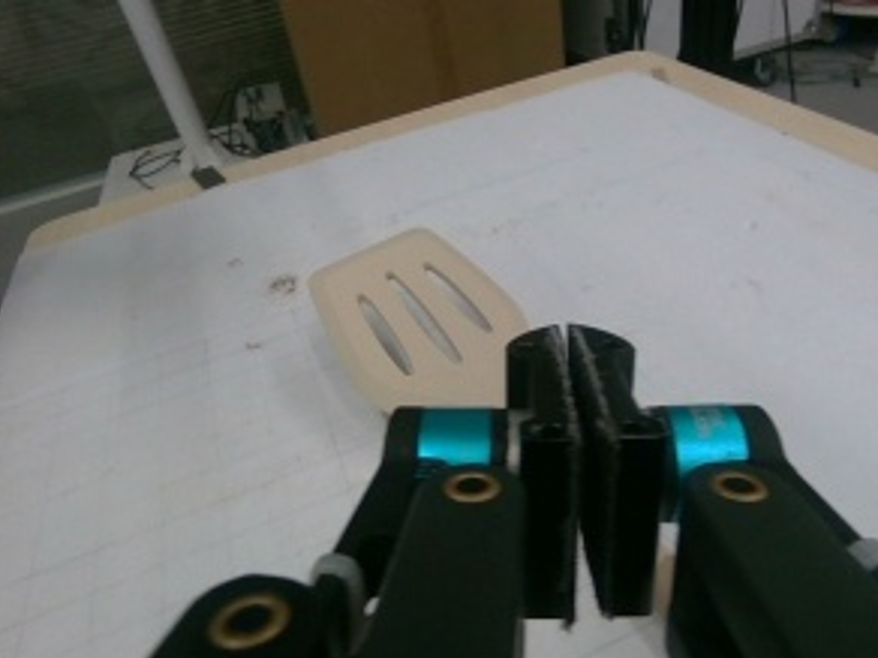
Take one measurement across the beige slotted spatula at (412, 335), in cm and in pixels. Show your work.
Actual span ≈ 7.5 cm
Edges: (349, 368), (502, 291)
Span in the image = √((502 − 349)² + (368 − 291)²) = 171 px
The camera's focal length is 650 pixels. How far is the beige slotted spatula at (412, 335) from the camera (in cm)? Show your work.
Distance from the camera = focal length × actual span ÷ span in the image = 650 × 7.5 ÷ 171 = 28.5 cm
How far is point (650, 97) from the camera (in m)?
0.520
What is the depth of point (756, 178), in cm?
39.1
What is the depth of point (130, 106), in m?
2.320
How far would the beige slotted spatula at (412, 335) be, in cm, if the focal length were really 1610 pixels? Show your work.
Distance from the camera = focal length × actual span ÷ span in the image = 1610 × 7.5 ÷ 171 = 70.6 cm
